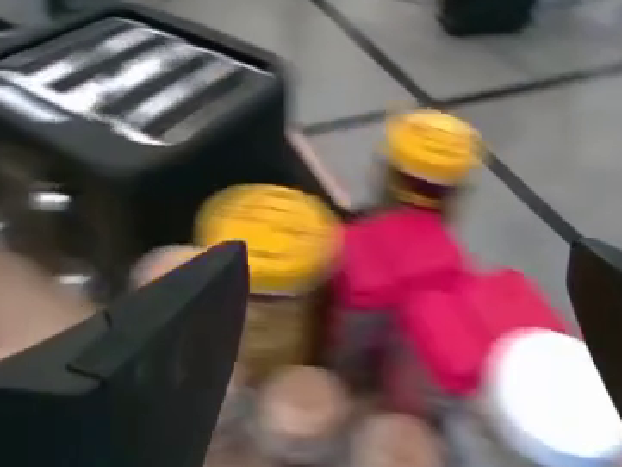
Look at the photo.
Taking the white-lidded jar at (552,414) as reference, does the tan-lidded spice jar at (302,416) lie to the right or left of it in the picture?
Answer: left
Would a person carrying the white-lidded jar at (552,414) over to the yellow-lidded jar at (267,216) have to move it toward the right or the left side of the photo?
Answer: left
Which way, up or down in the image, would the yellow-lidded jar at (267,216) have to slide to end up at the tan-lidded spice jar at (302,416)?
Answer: down
